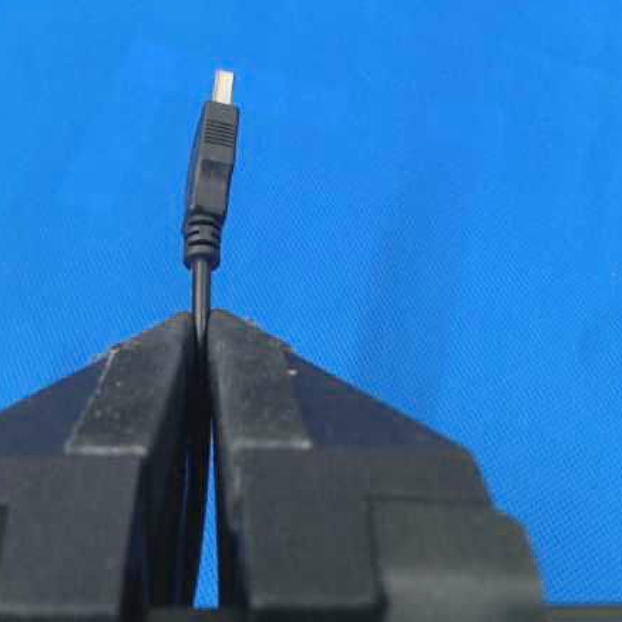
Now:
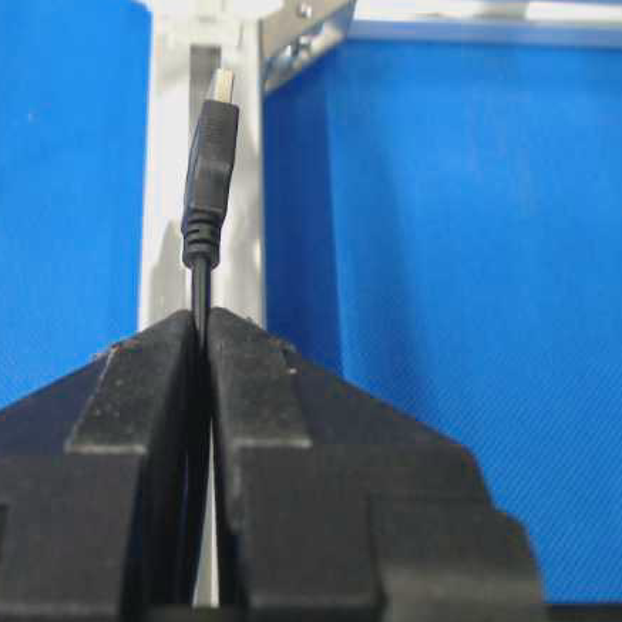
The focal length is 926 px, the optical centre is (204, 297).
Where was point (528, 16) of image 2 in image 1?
out of view
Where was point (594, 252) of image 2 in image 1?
out of view
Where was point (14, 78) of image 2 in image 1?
[596, 232]
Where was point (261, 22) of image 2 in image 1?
out of view
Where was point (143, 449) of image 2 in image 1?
on the gripper
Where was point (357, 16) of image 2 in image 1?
out of view
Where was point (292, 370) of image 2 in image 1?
on the gripper
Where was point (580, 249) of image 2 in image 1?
out of view
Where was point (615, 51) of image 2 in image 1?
out of view
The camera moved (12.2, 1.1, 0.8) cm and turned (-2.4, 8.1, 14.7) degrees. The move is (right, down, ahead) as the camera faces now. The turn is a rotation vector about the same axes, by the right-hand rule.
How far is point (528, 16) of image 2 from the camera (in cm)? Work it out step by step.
In image 1: out of view, so can't triangulate
Depth ≈ 27.8 cm
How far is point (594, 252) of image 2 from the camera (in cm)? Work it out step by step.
In image 1: out of view, so can't triangulate
Depth ≈ 25.9 cm
